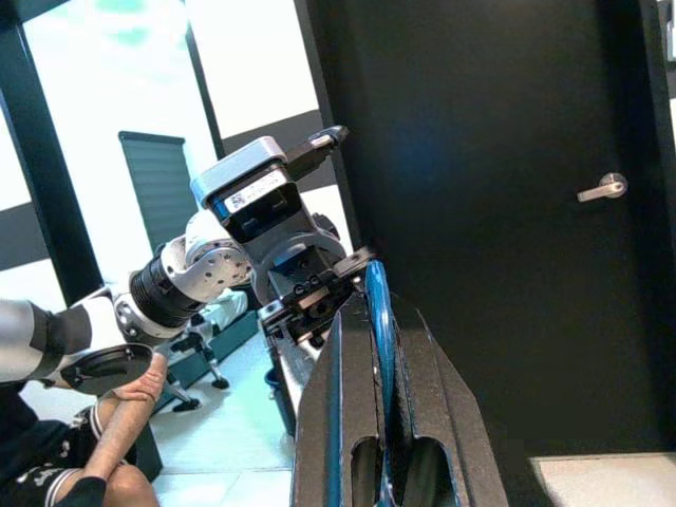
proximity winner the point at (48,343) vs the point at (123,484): the point at (48,343)
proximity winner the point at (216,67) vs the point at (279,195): the point at (279,195)
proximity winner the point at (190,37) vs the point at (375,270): the point at (375,270)
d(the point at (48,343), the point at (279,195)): 25.7 centimetres
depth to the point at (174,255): 37.2 centimetres
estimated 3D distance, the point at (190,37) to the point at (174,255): 98.8 centimetres
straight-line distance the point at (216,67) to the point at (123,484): 109.2 centimetres
